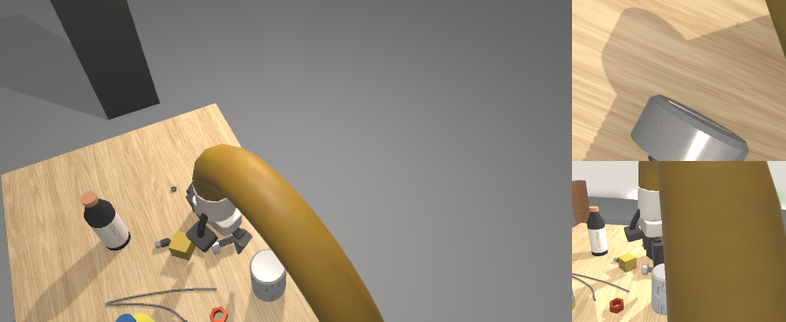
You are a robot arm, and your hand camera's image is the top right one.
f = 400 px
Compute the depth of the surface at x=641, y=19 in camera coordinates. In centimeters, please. 15.0cm
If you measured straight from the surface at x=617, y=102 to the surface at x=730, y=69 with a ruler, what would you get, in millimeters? 46mm
